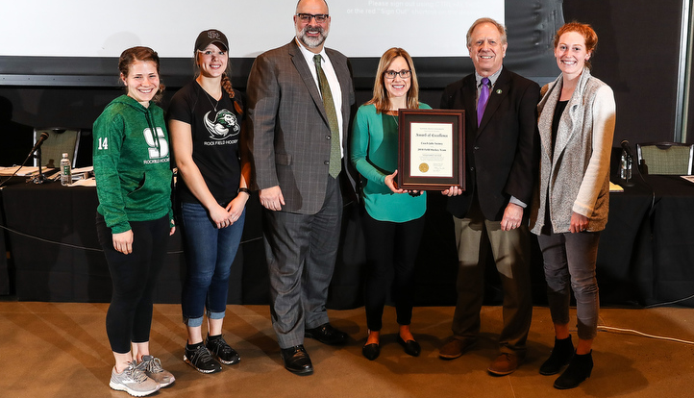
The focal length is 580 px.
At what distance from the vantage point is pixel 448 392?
8.47ft

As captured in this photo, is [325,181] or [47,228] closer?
[325,181]

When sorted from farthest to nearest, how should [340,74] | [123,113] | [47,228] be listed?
1. [47,228]
2. [340,74]
3. [123,113]

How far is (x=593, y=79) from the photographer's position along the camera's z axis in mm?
2446

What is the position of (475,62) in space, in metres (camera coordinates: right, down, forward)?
(0.60, -0.63, 2.68)

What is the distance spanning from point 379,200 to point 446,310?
1167 millimetres

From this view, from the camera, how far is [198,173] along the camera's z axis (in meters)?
2.59

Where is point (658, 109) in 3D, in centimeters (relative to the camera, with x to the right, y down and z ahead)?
(274, -79, 504)

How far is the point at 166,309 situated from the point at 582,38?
9.13 ft

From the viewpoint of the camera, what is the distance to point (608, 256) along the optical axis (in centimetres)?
348

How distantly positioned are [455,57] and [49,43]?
3193mm

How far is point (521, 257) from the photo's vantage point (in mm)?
2739

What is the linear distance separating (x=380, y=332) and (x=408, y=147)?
1141 millimetres

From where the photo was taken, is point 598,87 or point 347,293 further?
point 347,293

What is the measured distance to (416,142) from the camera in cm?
264

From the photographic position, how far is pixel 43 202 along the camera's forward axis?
3.56 metres

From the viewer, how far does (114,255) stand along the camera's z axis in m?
2.42

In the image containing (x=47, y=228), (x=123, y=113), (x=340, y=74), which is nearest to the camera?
(x=123, y=113)

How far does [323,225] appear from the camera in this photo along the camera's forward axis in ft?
9.69

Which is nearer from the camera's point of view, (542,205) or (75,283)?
(542,205)

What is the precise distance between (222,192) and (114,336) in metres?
0.78

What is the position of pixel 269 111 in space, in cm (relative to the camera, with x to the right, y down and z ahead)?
(-35, -40, 265)

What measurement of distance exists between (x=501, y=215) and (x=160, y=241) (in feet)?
5.08
